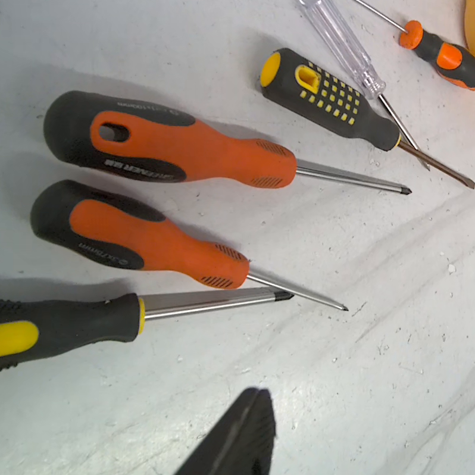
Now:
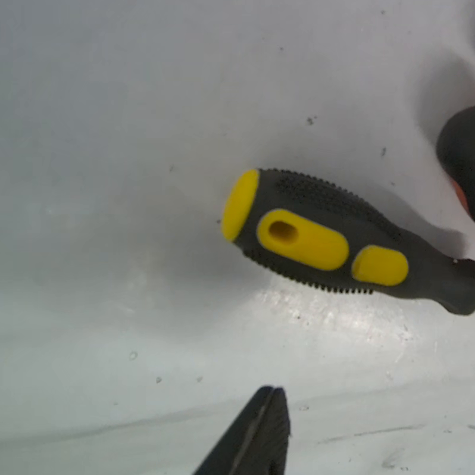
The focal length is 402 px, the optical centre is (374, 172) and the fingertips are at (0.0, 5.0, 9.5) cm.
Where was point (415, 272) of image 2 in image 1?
[47, 328]
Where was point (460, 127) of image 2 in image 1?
[40, 206]
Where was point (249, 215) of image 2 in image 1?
out of view
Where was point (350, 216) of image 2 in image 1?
out of view
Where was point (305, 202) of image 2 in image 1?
out of view
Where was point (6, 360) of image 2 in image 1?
out of view
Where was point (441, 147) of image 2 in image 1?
[35, 227]
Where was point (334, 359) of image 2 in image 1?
[36, 439]
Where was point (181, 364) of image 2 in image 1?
out of view
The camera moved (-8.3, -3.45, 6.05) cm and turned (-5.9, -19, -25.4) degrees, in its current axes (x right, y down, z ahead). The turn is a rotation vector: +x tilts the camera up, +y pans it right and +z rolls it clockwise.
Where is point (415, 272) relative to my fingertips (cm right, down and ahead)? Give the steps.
In image 1: (47, 328)
Lens distortion: small
Without the rotation = (47, 328) rotated by (5.9, 19, 25.4) degrees = (209, 162)
Parallax in x = 209 - 415 = -206 px
Pixels from centre = 209 - 374 = -165 px
Depth = (focal length * move right - pixels from centre * move ahead) / parallax = (402 * (-8.3) - (-165) * 6.05) / (-206) = (-3336.6 - (-998.25)) / (-206) = -2338.35 / (-206) = 11.4 cm
Right of the camera ≈ 1.2 cm
Down from the camera ≈ 2.6 cm
Offset = (right, down, depth) - fingertips = (1.2, 2.6, 11.4) - (0.0, 5.0, 9.5) = (1.2, -2.4, 1.9) cm
Between the fingers? no
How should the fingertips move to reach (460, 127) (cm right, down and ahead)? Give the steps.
In image 1: (40, 206)
Lens distortion: small
Without the rotation = (40, 206) rotated by (5.9, 19, 25.4) degrees = (238, 67)
Parallax in x = 238 - 460 = -222 px
Pixels from centre = 238 - 374 = -136 px
Depth = (focal length * move right - pixels from centre * move ahead) / parallax = (402 * (-8.3) - (-136) * 6.05) / (-222) = (-3336.6 - (-822.8)) / (-222) = -2513.8 / (-222) = 11.3 cm
Right of the camera = (x - centre x) * depth / focal length = (460 - 374) * 11.3 / 402 = 2.4 cm
Down from the camera = (y - centre y) * depth / focal length = (127 - 172) * 11.3 / 402 = -1.3 cm
Offset = (right, down, depth) - fingertips = (2.4, -1.3, 11.3) - (0.0, 5.0, 9.5) = (2.4, -6.3, 1.8) cm
Between the fingers? no
